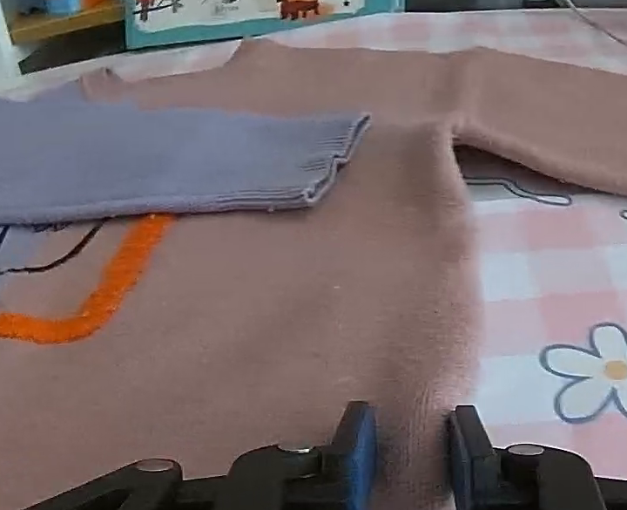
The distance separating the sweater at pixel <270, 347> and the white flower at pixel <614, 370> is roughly 4.1 inches.
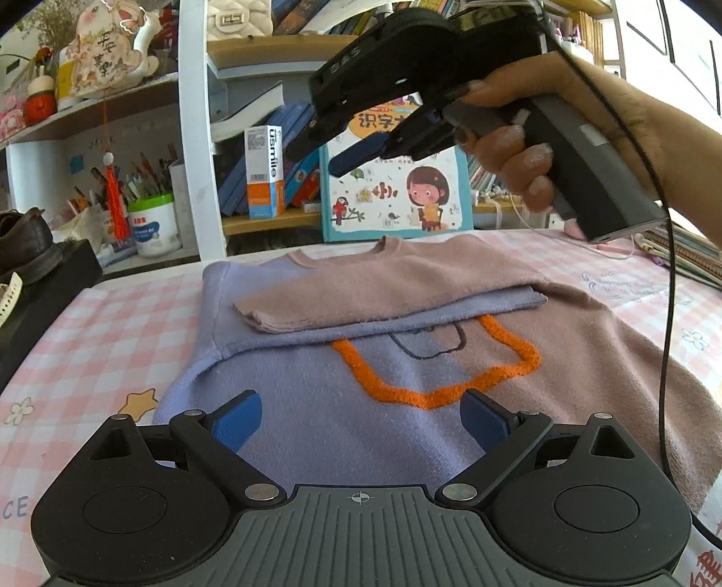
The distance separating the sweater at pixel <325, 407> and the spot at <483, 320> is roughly 6.1 inches.
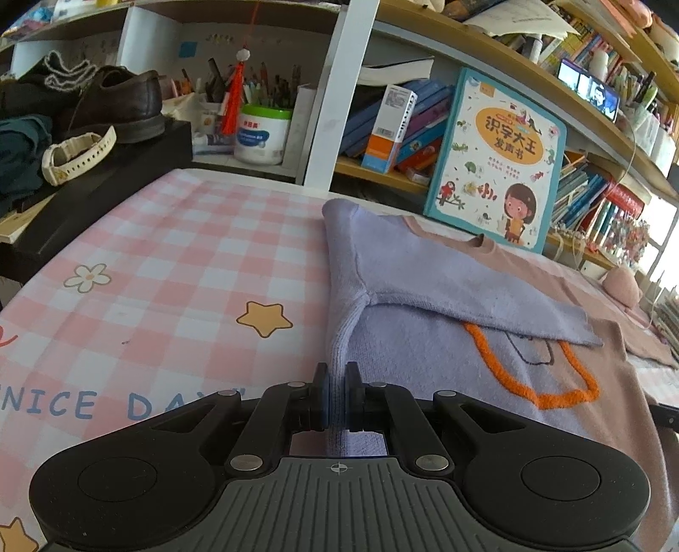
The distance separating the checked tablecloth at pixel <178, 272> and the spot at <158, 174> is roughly 8.7 inches.
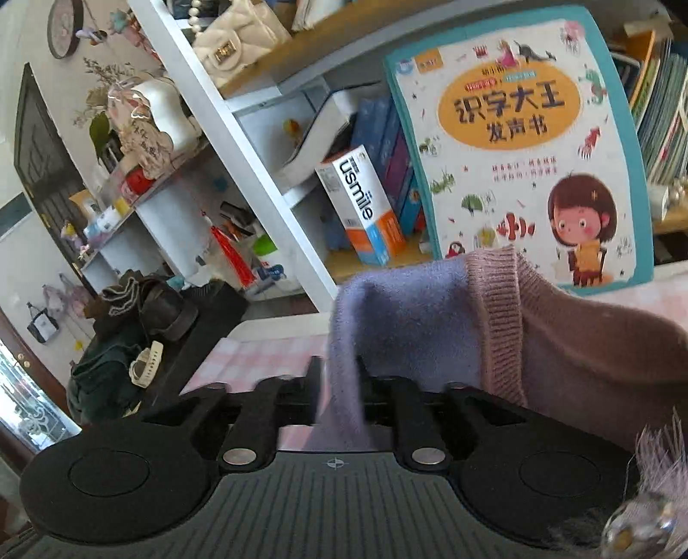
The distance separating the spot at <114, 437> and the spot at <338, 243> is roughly 16.8 inches.
